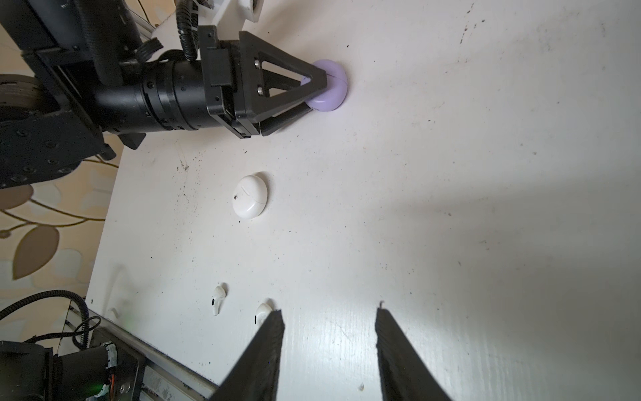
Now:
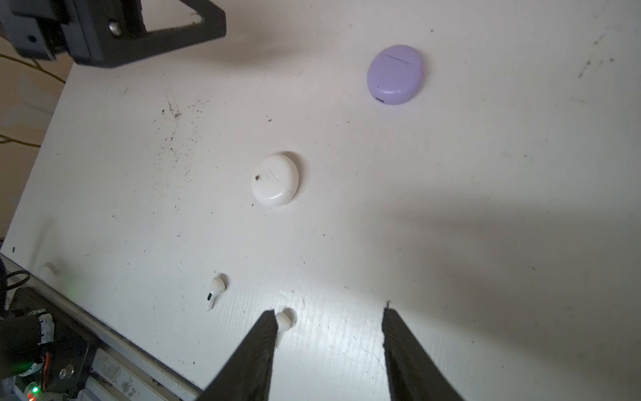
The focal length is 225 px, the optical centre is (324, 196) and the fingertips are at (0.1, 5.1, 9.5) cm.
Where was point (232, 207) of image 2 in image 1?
[226, 227]
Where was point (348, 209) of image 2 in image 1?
[305, 205]
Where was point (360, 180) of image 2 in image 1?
[310, 179]
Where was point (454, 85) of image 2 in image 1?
[371, 81]
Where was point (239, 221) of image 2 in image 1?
[231, 237]
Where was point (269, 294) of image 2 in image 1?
[256, 291]
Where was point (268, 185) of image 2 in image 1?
[244, 201]
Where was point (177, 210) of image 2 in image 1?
[190, 240]
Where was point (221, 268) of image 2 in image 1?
[222, 278]
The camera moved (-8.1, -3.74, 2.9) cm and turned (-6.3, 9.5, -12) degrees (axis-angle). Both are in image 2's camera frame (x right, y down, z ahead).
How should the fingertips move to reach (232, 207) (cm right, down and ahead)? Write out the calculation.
Same point in image 1: (226, 227)
Lens distortion: small
With the camera's turn undone = (226, 227) rotated by (6.3, -9.5, 12) degrees = (176, 177)
Shift in x = 176 - 232 = -56 px
Pixels from centre = 176 - 324 = -148 px
Depth = (focal length × move right - pixels from centre × move ahead) / shift = (225 × (-8.1) - (-148) × 2.9) / (-56) = (-1822.5 - (-429.2)) / (-56) = -1393.3 / (-56) = 24.9 cm
Right of the camera = (x - centre x) × depth / focal length = (232 - 324) × 24.9 / 225 = -10.2 cm
Down from the camera = (y - centre y) × depth / focal length = (207 - 196) × 24.9 / 225 = 1.2 cm
Offset = (right, down, depth) - fingertips = (-10.2, 1.2, 24.9) - (0.1, 5.1, 9.5) = (-10.3, -3.9, 15.4) cm
If I closed now, would that point be between the fingertips? no
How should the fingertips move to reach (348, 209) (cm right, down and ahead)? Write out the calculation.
Same point in image 1: (305, 205)
Lens distortion: small
With the camera's turn undone = (305, 205) rotated by (6.3, -9.5, 12) degrees = (268, 172)
Shift in x = 268 - 348 = -80 px
Pixels from centre = 268 - 324 = -56 px
Depth = (focal length × move right - pixels from centre × move ahead) / shift = (225 × (-8.1) - (-56) × 2.9) / (-80) = (-1822.5 - (-162.4)) / (-80) = -1660.1 / (-80) = 20.8 cm
Right of the camera = (x - centre x) × depth / focal length = (348 - 324) × 20.8 / 225 = 2.2 cm
Down from the camera = (y - centre y) × depth / focal length = (209 - 196) × 20.8 / 225 = 1.2 cm
Offset = (right, down, depth) - fingertips = (2.2, 1.2, 20.8) - (0.1, 5.1, 9.5) = (2.1, -3.9, 11.3) cm
If I closed now, would that point be between the fingertips? no
